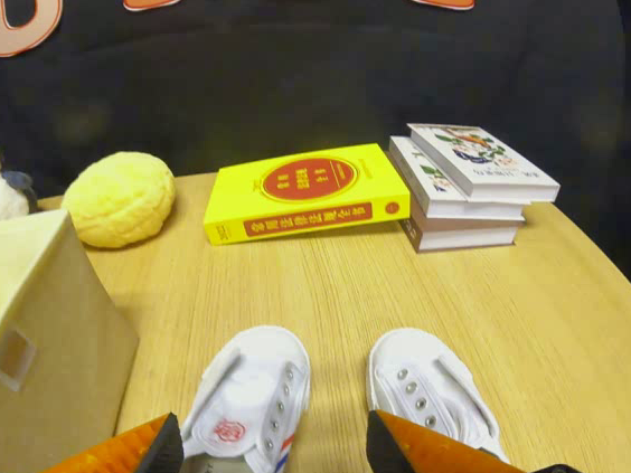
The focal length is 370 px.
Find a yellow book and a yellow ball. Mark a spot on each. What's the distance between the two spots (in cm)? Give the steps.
Yellow book: at (330, 188), depth ≈ 45.6 cm
Yellow ball: at (116, 202), depth ≈ 43.0 cm
Gap in the image plane ≈ 27.3 cm
Depth gap = 45.6 − 43.0 = 2.6 cm
Straight-line distance = √(gap in the image plane² + depth gap²) = √(27.3² + 2.6²) = 27.4 cm
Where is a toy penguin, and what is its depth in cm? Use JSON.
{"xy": [2, 199], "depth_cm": 49.3}
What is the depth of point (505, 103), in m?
0.581
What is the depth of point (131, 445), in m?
0.111
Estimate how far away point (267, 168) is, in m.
0.540
